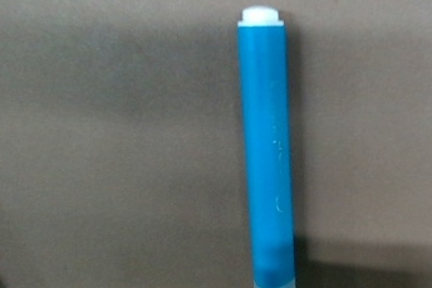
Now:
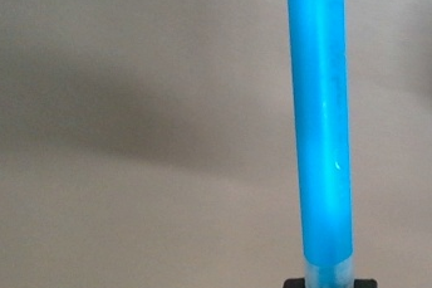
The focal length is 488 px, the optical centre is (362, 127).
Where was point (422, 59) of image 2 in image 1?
out of view
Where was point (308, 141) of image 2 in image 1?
moved
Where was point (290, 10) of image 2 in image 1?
moved
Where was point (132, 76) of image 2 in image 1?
out of view
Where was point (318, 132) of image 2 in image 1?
moved
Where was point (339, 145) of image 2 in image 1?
moved
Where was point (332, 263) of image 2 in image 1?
moved
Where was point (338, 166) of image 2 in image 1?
moved
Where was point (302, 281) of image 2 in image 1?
on the gripper
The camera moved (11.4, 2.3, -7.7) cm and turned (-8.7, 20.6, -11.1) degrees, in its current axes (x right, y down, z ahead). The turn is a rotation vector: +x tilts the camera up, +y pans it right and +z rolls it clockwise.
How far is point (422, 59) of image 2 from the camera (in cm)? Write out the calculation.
Same point in image 1: out of view, so can't triangulate
Depth ≈ 29.1 cm
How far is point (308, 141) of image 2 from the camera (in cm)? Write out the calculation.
Same point in image 1: it moved, so can't triangulate
Depth ≈ 13.4 cm
